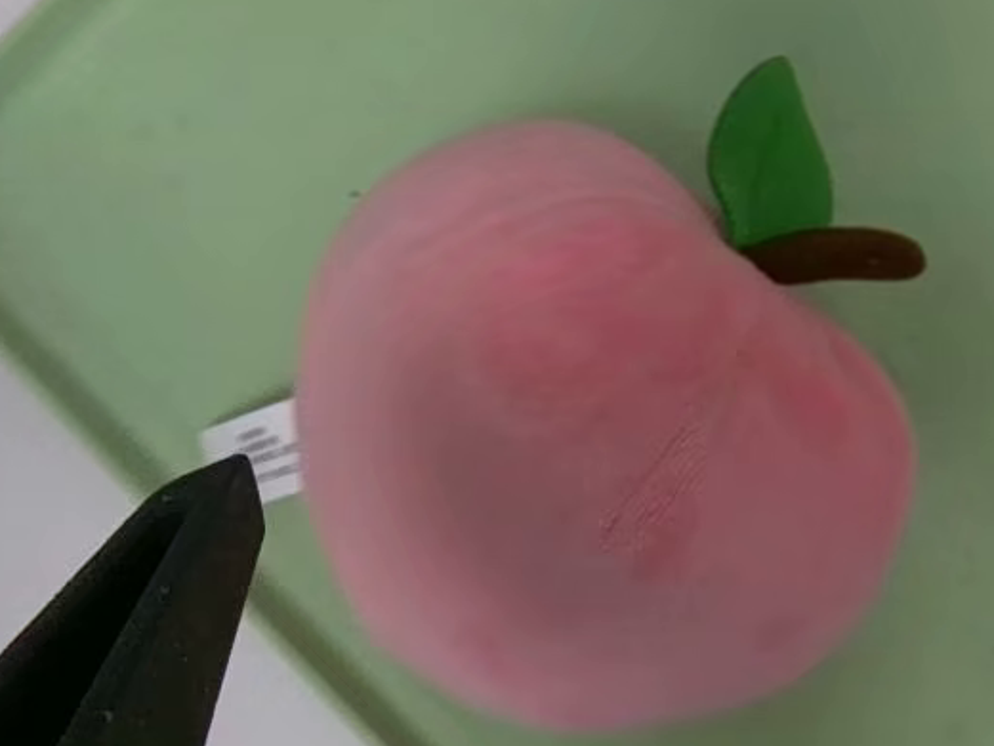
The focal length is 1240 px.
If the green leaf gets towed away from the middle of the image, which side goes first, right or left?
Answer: right
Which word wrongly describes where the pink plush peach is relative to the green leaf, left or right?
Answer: right
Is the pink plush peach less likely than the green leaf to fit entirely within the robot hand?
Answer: yes
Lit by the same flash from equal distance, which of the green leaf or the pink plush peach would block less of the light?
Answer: the green leaf
